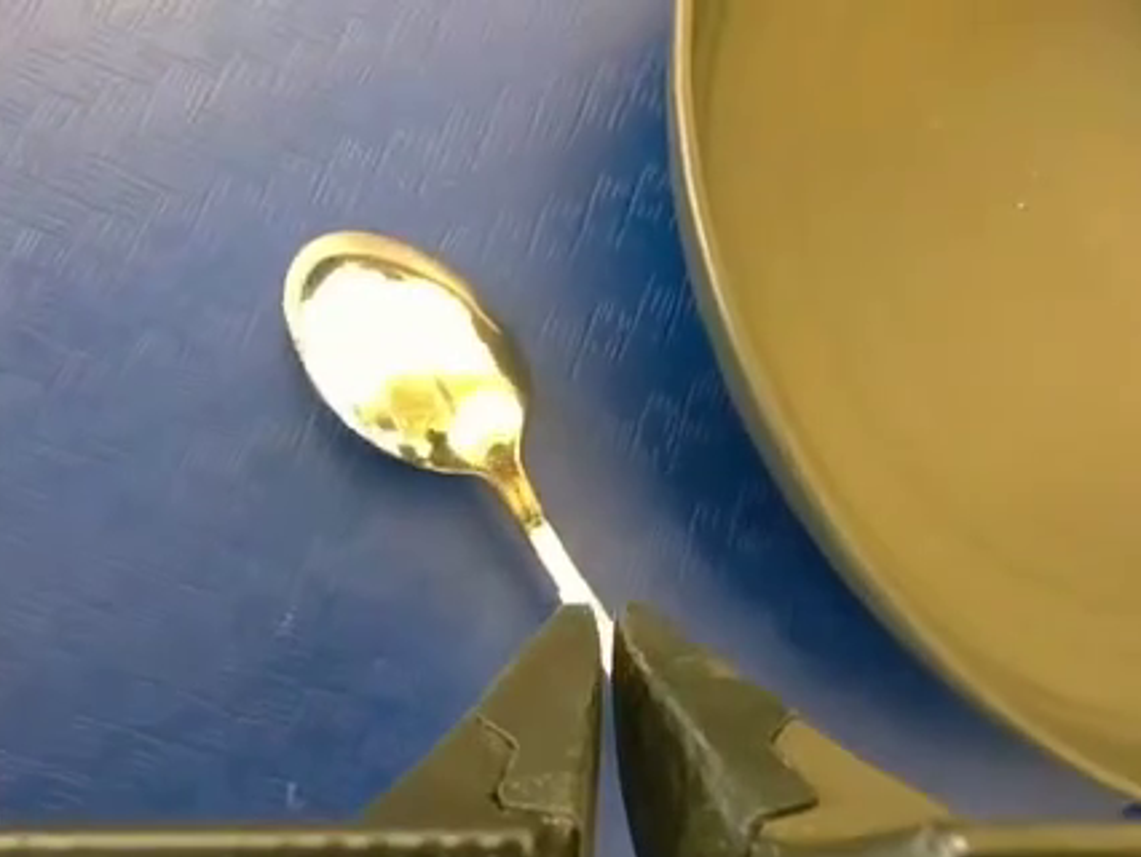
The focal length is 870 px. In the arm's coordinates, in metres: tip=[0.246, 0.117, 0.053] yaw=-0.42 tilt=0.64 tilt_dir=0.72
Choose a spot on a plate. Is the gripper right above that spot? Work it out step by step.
Plate: pixel (1056, 349)
Spot straight below the gripper: (505, 657)
Offset right in the picture ~ 0.125 m
Offset up in the picture ~ 0.069 m
Picture right, in the arm's axes = (cos(yaw), sin(yaw)) = (cos(-0.42), sin(-0.42)) = (0.913, -0.408)
Picture up, in the arm's axes = (-sin(yaw), cos(yaw)) = (0.408, 0.913)
Move = offset right * picture right + offset up * picture up = 0.125 * (0.913, -0.408) + 0.069 * (0.408, 0.913) = (0.142, 0.012) m
New position = tip + move = (0.246, 0.117) + (0.142, 0.012) = (0.388, 0.129) m
Distance to move = sqrt(0.142**2 + 0.012**2) = 0.143 m
Lined up (within 0.02 m)? 0.143 >= 0.02, so no
